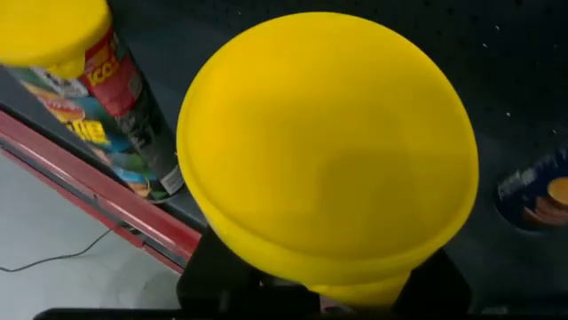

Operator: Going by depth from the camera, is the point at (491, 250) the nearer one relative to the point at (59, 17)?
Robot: nope
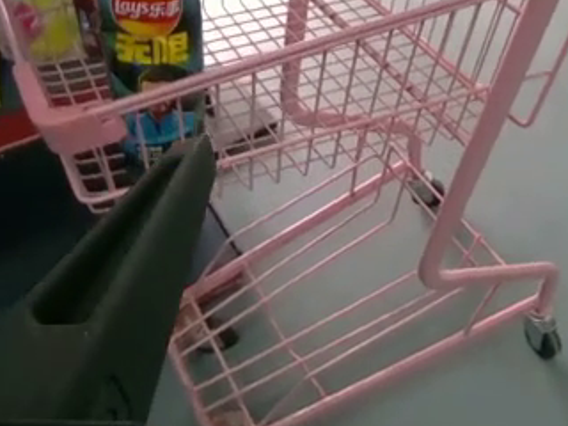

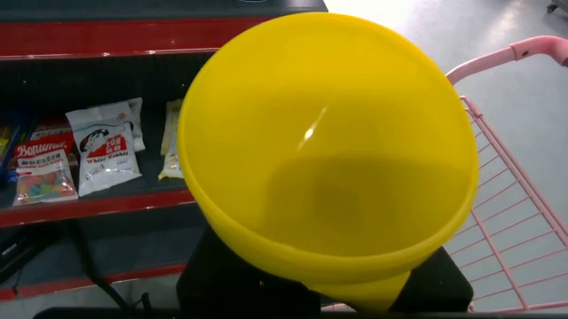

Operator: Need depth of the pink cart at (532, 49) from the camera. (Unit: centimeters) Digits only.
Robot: 47.5
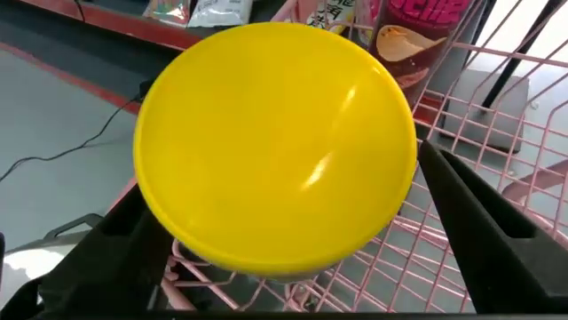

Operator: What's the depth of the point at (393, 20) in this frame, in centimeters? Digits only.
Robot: 22.1
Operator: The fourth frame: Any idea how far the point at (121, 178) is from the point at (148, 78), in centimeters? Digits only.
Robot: 39.6
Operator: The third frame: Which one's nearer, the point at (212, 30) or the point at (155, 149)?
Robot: point at (212, 30)
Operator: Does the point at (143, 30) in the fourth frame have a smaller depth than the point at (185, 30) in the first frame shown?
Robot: nope
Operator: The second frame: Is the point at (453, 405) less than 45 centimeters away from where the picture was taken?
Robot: nope
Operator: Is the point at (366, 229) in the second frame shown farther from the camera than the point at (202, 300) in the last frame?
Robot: yep
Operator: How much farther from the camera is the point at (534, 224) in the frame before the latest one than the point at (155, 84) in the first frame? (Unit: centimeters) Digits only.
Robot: 84.3
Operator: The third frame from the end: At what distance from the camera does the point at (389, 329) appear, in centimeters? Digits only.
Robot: 103.3
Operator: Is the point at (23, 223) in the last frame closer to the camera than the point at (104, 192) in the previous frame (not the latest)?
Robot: nope
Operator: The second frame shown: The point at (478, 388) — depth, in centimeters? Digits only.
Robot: 101.8
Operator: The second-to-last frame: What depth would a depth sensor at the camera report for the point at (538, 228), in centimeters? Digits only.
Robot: 125.9
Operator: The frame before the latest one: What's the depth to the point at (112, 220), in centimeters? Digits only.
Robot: 98.5
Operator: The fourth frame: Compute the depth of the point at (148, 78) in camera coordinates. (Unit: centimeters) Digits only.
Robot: 111.7
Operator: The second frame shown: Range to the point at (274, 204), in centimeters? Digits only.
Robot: 116.7
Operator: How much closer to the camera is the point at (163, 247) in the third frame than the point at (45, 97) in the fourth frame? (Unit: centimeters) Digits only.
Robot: 41.9
